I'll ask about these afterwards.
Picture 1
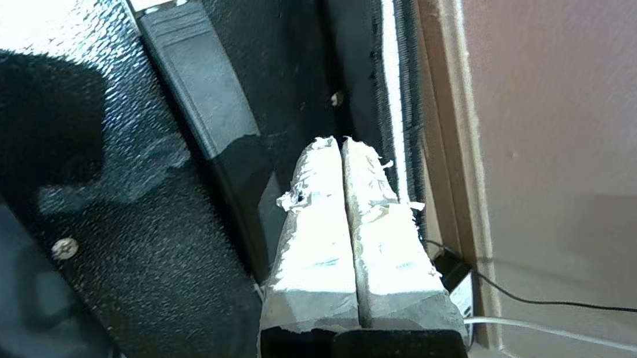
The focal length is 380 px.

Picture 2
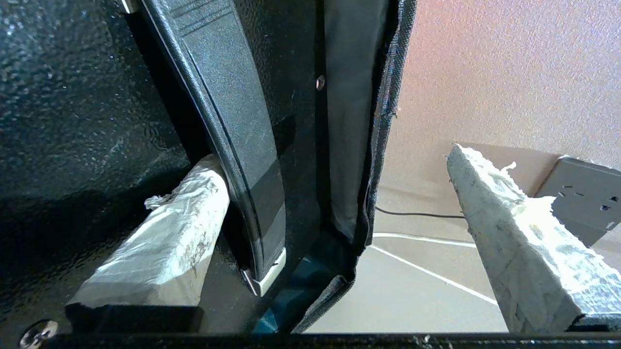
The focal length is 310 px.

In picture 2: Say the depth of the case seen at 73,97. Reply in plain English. Maybe 91 mm.
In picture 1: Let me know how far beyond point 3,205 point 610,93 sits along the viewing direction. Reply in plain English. Something like 168 mm.
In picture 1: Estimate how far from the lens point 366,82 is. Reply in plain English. Its depth is about 193 mm.
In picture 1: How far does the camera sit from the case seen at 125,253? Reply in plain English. Around 158 mm.
